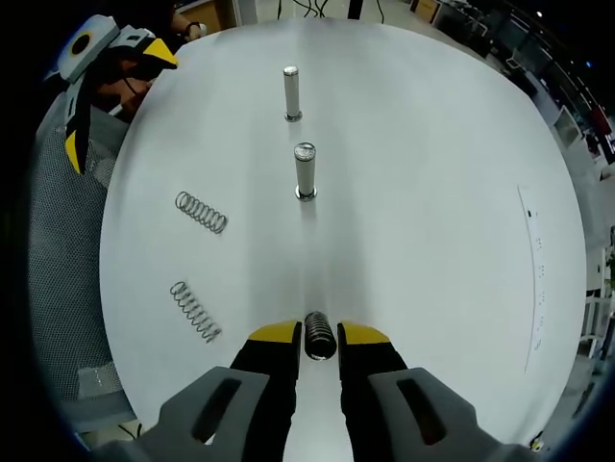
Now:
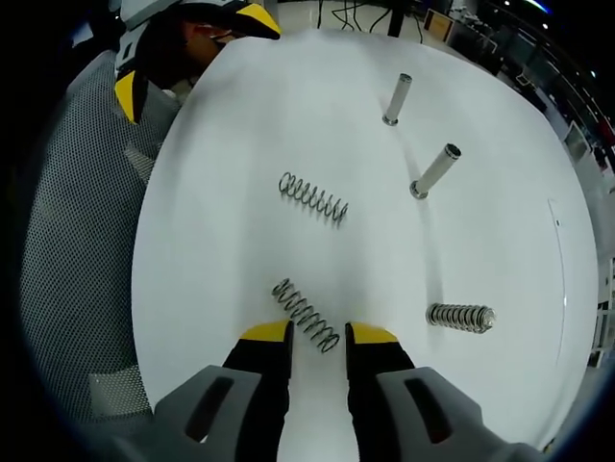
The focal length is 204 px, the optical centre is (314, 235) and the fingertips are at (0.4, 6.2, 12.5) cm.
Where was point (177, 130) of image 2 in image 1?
[124, 152]
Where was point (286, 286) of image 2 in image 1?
[183, 287]
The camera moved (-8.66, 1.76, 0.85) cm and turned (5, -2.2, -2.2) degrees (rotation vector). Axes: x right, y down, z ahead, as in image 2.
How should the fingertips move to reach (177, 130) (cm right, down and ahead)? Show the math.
Same point in image 1: (124, 152)
Lens distortion: too large to triangulate
Depth ≈ 18.0 cm
Right of the camera ≈ -16.6 cm
Down from the camera ≈ -12.7 cm
From the fingertips = (right, down, depth) − fingertips = (-16.6, -12.7, 18.0) − (0.4, 6.2, 12.5) = (-17.0, -18.9, 5.5) cm
Would closing now pinch that exact spot? no
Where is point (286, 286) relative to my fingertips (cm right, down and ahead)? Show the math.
Same point in image 1: (183, 287)
Lens distortion: too large to triangulate
Depth ≈ 13.2 cm
Right of the camera = (x − centre x) × depth / focal length = (286 − 314) × 13.2 / 204 = -1.8 cm
Down from the camera = (y − centre y) × depth / focal length = (286 − 235) × 13.2 / 204 = 3.3 cm
From the fingertips = (right, down, depth) − fingertips = (-1.8, 3.3, 13.2) − (0.4, 6.2, 12.5) = (-2.2, -2.9, 0.7) cm
Would closing now pinch that exact spot? no
